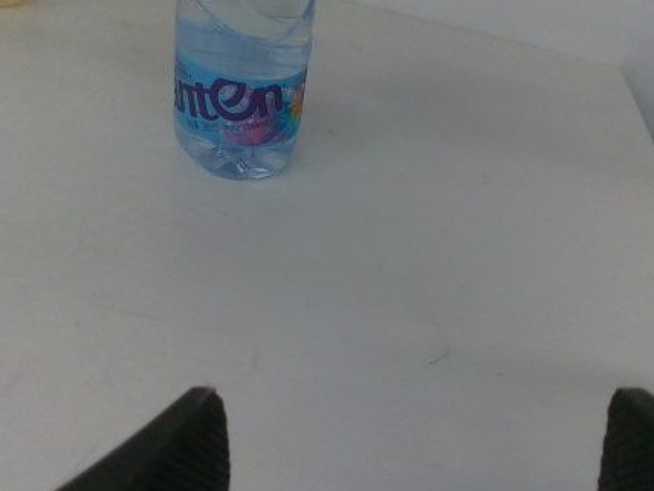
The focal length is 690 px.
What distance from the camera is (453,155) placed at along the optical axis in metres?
0.43

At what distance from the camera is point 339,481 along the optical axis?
0.25 meters

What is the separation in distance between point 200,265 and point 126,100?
0.463 ft

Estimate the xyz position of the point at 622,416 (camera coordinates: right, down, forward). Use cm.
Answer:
(4.6, 2.7, 10.5)

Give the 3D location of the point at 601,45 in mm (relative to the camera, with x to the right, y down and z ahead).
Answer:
(238, -174, 585)

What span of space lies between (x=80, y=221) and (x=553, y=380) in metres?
0.23

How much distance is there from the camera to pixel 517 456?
10.73 inches

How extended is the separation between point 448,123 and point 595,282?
0.15m

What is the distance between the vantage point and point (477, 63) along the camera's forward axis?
0.54 metres

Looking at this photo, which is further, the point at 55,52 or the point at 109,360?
the point at 55,52

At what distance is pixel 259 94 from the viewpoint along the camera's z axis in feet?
1.14

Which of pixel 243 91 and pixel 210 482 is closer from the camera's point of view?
pixel 210 482

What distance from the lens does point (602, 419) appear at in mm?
293

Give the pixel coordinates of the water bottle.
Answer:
[245, 80]

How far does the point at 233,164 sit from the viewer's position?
0.37m

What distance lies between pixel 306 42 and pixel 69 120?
0.454ft

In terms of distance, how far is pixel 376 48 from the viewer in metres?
0.53

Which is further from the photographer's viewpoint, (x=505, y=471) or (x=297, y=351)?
(x=297, y=351)
